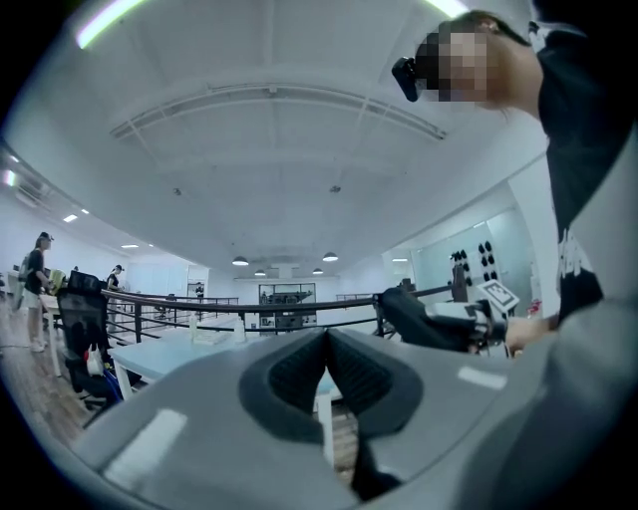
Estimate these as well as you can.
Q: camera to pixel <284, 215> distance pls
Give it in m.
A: 4.49 metres or so.
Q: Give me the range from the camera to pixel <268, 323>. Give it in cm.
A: That's 799 centimetres.
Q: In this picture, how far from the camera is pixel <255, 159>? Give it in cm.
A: Roughly 254 centimetres.
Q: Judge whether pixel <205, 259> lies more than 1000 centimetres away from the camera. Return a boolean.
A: False
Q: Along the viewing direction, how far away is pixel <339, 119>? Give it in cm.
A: Looks like 192 centimetres.
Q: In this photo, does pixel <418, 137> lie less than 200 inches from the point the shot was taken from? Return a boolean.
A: True
